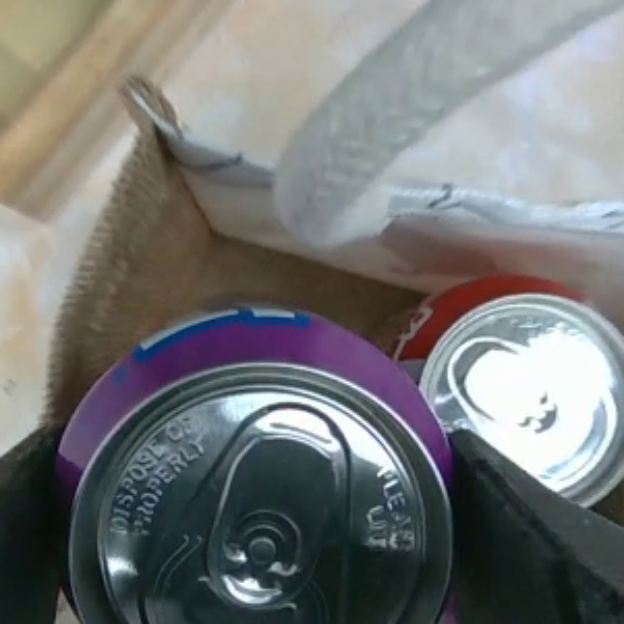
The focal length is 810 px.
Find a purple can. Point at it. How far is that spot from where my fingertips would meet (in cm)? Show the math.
Where the fingertips would meet: pixel (260, 451), depth: about 14.9 cm
Purple can: pixel (256, 465), depth: about 11.2 cm
Forward = object depth - fingertip depth = 11.2 - 14.9 = -3.7 cm
Right of the fingertips: about -0.1 cm
Down from the fingertips: about -0.3 cm
Distance = sqrt(forward^2 + right^2 + down^2) = sqrt((-3.7)^2 + (-0.1)^2 + (-0.3)^2) = 3.7 cm
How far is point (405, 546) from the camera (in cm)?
11.5
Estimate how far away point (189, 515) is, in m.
0.112
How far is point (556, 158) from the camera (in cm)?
30.7
